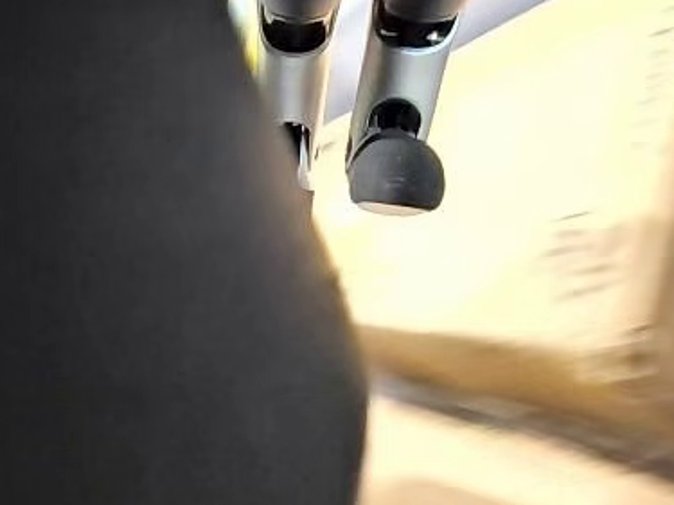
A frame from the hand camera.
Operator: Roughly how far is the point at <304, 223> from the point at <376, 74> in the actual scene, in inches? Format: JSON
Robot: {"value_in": 3.2}
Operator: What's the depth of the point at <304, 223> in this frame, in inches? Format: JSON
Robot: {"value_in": 2.6}
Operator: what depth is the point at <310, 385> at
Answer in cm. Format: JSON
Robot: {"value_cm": 5.5}
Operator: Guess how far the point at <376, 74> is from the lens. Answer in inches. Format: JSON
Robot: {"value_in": 5.3}
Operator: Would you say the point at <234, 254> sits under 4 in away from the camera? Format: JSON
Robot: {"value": true}
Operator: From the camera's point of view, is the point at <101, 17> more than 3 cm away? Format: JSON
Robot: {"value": true}
